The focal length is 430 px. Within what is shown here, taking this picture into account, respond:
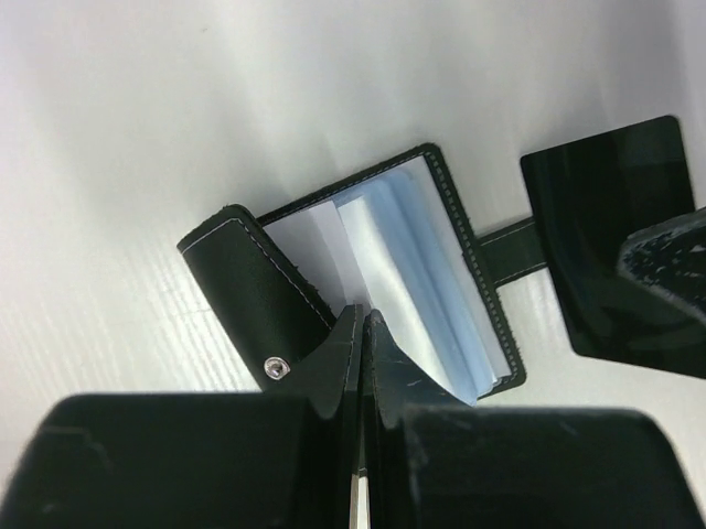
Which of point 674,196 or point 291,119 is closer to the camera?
point 674,196

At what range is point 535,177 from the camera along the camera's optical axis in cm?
16.2

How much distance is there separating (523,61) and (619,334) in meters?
0.107

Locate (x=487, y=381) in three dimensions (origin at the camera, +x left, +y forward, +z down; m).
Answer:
(-0.050, 0.168, 0.046)

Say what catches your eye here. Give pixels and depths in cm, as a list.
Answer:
- card holder (408,276): 14.8 cm
- credit card (618,237): 14.6 cm

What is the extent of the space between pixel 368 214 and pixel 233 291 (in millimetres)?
53

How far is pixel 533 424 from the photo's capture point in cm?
3.2

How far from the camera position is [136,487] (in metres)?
0.030

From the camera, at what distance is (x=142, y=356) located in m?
0.182

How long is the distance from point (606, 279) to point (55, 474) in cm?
16.6

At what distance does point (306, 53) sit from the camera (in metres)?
0.156

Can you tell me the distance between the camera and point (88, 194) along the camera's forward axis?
16.8 cm

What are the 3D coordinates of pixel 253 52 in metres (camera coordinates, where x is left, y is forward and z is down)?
(0.039, 0.157, -0.078)

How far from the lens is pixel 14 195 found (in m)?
0.169

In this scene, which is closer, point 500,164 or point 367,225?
point 367,225

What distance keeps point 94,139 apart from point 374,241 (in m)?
0.117

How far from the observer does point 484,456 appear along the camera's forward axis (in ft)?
0.101

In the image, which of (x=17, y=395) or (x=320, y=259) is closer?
(x=320, y=259)
